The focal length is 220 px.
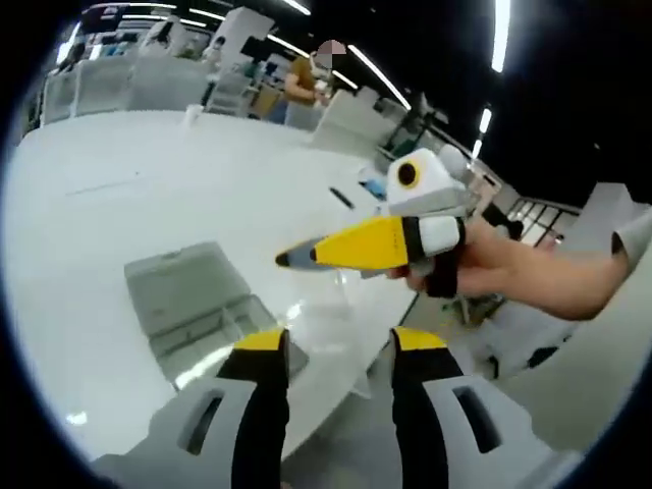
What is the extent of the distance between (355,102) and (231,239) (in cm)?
112.4

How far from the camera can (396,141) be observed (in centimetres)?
203.4

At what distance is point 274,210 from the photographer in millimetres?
518

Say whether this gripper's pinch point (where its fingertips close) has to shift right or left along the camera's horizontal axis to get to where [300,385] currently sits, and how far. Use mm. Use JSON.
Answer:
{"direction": "left", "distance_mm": 45}

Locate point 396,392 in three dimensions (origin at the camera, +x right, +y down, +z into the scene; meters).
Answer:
(0.024, 0.061, 0.067)

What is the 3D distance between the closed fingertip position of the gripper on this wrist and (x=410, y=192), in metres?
0.14

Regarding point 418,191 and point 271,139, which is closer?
point 418,191

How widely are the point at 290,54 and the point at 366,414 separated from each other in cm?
512.2

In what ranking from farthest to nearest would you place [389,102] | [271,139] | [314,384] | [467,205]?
1. [389,102]
2. [271,139]
3. [314,384]
4. [467,205]

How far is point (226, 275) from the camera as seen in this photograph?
11.51 inches

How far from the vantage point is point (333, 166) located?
104.9 centimetres

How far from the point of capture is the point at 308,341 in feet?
1.01

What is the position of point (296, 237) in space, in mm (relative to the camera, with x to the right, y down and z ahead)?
(-85, -1, 484)

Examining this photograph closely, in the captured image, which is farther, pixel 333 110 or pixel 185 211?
pixel 333 110

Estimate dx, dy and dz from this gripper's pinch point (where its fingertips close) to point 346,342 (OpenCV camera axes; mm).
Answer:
(23, 128, 215)

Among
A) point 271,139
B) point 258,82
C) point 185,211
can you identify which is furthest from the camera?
point 258,82

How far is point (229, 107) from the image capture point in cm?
218.4

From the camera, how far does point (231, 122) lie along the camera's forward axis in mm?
869

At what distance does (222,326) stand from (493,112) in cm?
505.5

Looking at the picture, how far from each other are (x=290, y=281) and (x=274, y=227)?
144 mm

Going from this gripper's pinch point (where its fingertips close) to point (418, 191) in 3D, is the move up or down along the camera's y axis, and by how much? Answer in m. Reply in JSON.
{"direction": "up", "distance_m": 0.095}

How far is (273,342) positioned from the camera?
0.09 m

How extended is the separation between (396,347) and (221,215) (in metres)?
0.43

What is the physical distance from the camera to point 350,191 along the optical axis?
891 mm

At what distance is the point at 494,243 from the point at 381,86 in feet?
18.13

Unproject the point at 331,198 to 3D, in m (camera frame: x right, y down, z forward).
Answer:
(-0.011, -0.138, 0.739)

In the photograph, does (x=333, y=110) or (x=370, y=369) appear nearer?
(x=370, y=369)
